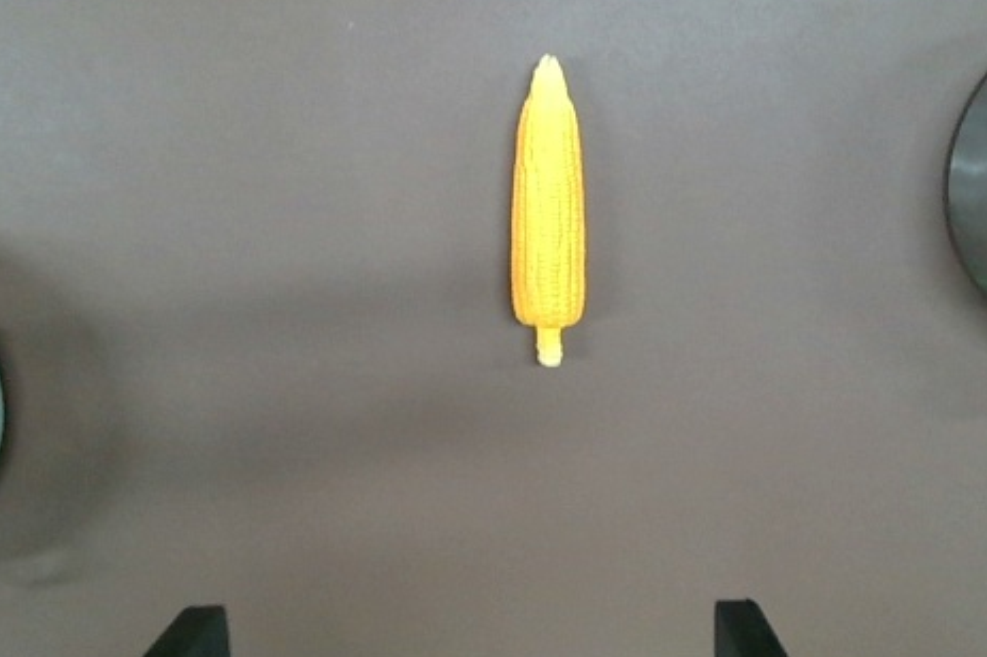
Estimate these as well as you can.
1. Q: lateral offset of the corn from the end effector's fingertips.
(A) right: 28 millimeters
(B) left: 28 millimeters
(A) right: 28 millimeters
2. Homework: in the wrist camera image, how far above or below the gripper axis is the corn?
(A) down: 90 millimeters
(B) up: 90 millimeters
(B) up: 90 millimeters
